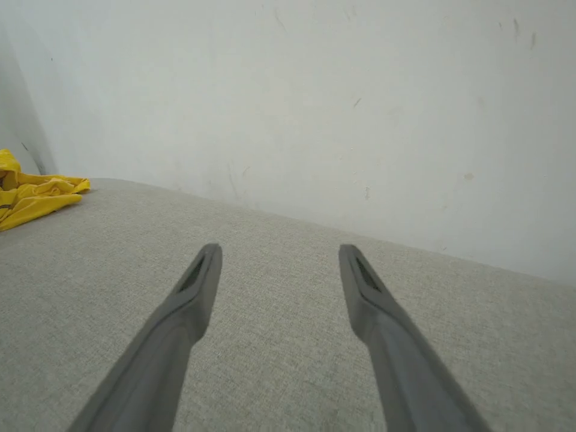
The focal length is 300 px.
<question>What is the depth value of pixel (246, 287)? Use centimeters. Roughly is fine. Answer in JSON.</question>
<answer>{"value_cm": 22}</answer>
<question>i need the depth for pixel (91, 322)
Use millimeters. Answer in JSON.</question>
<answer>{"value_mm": 186}</answer>
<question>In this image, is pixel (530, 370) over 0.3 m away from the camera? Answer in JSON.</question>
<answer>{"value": false}</answer>
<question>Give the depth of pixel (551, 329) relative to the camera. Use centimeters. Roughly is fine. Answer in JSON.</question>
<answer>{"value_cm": 18}</answer>
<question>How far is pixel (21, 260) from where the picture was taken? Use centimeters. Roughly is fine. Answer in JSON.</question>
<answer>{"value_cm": 26}</answer>
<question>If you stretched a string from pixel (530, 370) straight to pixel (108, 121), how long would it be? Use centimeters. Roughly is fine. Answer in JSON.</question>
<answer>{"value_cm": 84}</answer>
